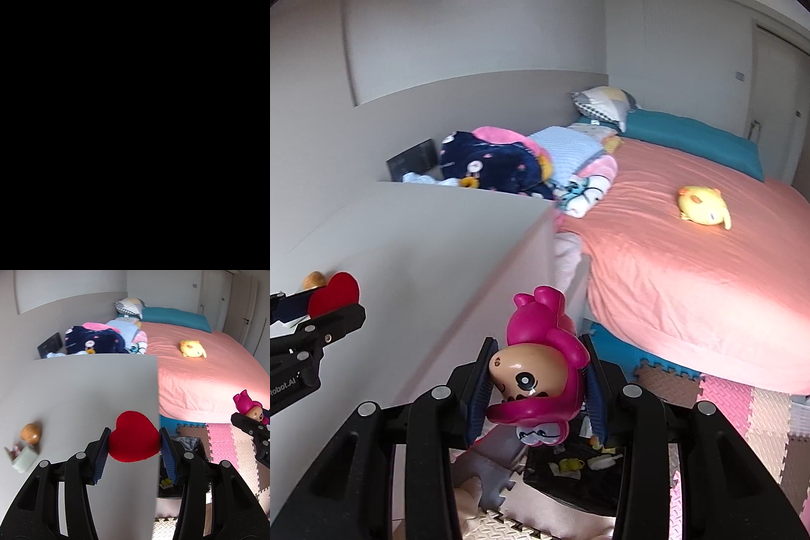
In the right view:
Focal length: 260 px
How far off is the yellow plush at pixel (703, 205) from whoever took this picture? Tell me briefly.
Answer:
74.2 cm from the camera.
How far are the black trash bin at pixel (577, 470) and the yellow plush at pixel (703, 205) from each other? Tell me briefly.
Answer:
I'd say 98.4 cm.
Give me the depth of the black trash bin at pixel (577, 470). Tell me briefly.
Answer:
I'd estimate 62.3 cm.
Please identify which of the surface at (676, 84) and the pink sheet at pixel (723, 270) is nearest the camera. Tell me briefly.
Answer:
The pink sheet at pixel (723, 270) sits closer.
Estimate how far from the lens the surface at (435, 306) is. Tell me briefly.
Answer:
Roughly 23.7 cm from the viewpoint.
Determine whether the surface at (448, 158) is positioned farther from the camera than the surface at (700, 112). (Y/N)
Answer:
N
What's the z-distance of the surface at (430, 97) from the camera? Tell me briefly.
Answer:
58.5 cm, roughly.
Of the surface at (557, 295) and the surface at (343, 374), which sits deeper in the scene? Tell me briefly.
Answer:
The surface at (343, 374) is farther.
